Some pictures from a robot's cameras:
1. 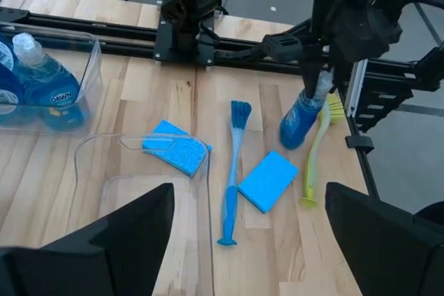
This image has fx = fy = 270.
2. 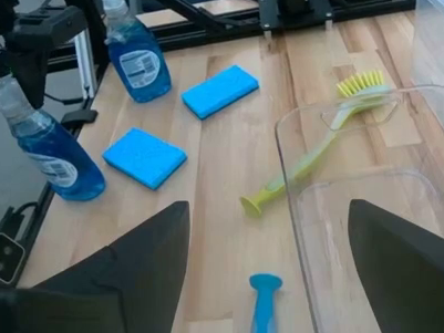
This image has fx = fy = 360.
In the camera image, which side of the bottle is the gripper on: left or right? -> Right
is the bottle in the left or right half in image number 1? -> Right
